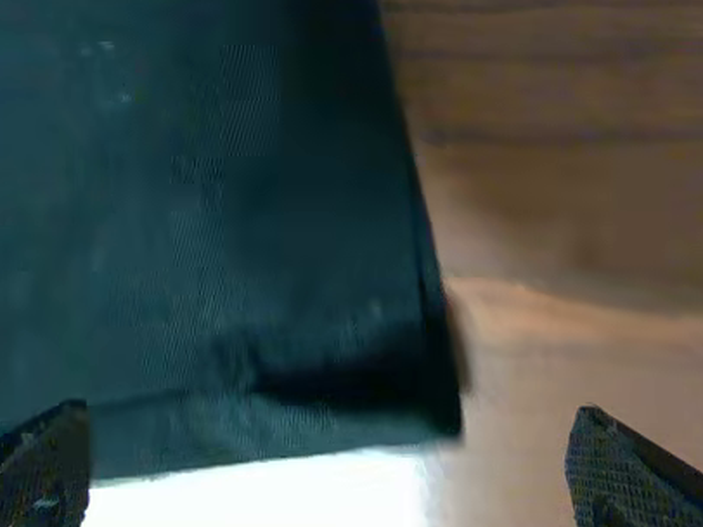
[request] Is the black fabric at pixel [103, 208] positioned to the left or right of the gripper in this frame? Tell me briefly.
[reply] With the gripper as reference, the black fabric at pixel [103, 208] sits to the left.
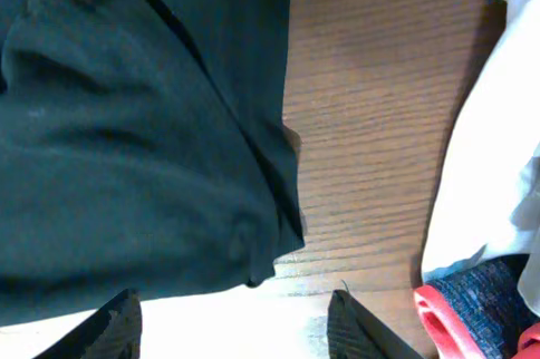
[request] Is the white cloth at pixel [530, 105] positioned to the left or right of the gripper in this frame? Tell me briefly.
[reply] With the gripper as reference, the white cloth at pixel [530, 105] sits to the right.
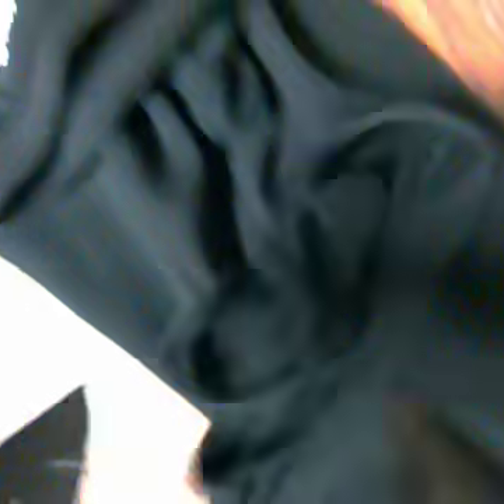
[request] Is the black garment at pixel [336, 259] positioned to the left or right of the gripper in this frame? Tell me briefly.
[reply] With the gripper as reference, the black garment at pixel [336, 259] sits to the right.
